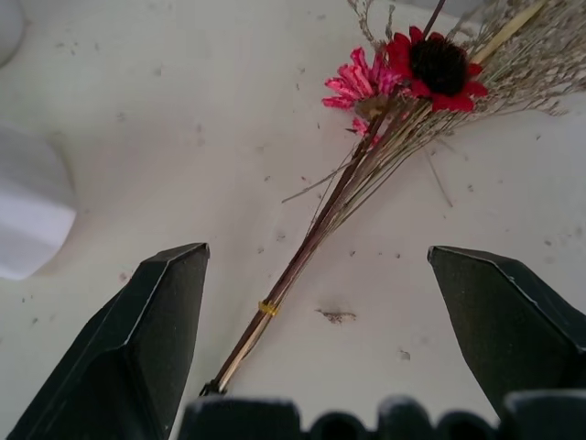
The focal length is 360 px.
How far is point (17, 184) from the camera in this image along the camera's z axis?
6.34 inches

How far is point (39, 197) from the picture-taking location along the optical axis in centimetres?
17.1

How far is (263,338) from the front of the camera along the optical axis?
7.19 inches

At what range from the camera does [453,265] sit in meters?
0.09

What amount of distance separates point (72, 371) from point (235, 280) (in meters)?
0.14

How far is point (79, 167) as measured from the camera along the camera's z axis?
21.3 centimetres

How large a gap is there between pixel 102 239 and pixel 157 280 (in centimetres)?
15.3

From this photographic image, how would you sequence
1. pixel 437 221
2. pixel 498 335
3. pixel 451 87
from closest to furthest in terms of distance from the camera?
1. pixel 498 335
2. pixel 451 87
3. pixel 437 221

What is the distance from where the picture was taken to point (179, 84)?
0.23m

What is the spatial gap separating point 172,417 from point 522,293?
7.2 cm

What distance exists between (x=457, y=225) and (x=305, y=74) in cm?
12.9

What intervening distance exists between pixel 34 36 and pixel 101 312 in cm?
26.6

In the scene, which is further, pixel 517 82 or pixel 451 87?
pixel 517 82

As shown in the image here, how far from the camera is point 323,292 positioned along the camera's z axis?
0.19m

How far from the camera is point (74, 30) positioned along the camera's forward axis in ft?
0.80

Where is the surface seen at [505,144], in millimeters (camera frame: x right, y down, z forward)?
(127, -44, 210)

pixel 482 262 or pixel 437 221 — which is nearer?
pixel 482 262

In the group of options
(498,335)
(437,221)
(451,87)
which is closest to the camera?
(498,335)

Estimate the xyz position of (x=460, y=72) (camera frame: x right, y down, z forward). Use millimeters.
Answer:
(81, -69, 170)

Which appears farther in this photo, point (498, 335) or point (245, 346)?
point (245, 346)

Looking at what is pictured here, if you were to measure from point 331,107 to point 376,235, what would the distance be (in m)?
0.08

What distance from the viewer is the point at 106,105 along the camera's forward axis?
22.6cm

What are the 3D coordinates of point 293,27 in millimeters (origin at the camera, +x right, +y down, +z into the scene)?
(3, -128, 240)
